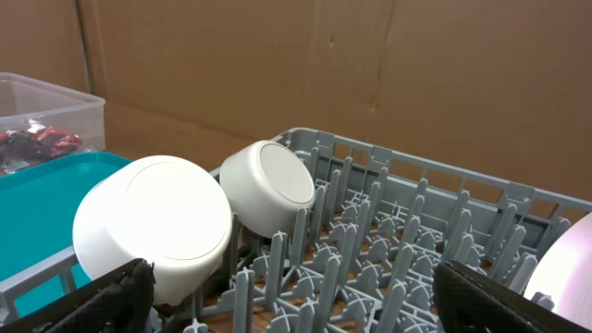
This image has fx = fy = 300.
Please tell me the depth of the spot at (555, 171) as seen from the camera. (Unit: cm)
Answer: Somewhere near 48.1 centimeters.
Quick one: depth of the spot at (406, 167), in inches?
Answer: Looks like 18.4 inches.
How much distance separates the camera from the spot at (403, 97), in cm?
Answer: About 54.0 centimeters from the camera.
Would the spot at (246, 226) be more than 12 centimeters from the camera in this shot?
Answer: Yes.
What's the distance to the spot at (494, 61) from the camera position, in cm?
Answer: Somewhere near 46.5 centimeters.
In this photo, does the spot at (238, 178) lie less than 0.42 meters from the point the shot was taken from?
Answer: Yes.
